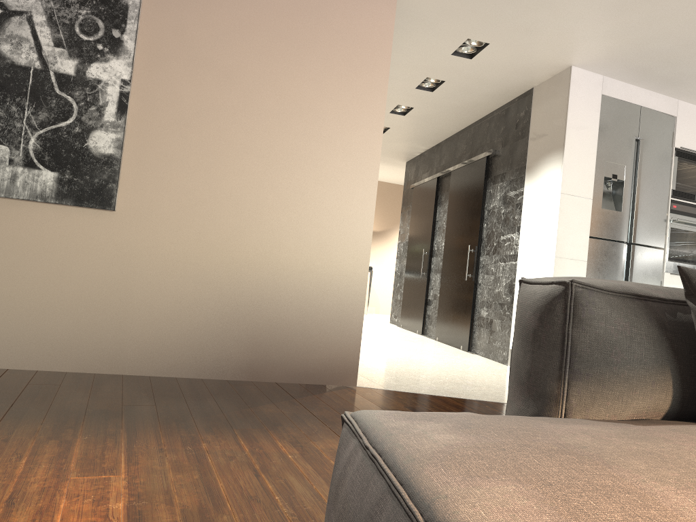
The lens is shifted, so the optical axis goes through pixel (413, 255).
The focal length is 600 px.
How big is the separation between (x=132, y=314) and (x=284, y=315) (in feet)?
2.60

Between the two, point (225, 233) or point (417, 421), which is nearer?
point (417, 421)

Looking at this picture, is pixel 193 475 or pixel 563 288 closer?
pixel 563 288

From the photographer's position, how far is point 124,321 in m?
3.17

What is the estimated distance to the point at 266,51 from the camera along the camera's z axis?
11.2 feet

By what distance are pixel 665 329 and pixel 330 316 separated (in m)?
2.41

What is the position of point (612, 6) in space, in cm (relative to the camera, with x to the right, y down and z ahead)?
(126, -157, 377)

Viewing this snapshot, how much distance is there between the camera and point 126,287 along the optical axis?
10.4 feet

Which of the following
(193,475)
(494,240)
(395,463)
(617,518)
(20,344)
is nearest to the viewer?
(617,518)

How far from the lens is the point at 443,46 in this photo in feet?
15.3

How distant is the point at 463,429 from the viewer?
96 centimetres

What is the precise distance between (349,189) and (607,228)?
245 cm

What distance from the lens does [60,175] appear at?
3.07 meters

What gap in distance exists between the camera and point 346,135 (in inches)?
139

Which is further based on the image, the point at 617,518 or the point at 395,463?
the point at 395,463

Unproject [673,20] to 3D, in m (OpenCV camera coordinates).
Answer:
(1.69, -1.52, 3.87)

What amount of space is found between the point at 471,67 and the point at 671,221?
7.27 ft

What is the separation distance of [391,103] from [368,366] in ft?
10.2

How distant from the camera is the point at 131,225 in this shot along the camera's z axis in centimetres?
319

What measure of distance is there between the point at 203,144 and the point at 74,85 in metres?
0.68

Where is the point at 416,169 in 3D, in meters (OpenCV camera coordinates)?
(0.04, -1.24, 8.70)

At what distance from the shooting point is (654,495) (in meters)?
0.71

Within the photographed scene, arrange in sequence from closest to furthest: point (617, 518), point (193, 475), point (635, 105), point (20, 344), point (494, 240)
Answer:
1. point (617, 518)
2. point (193, 475)
3. point (20, 344)
4. point (635, 105)
5. point (494, 240)
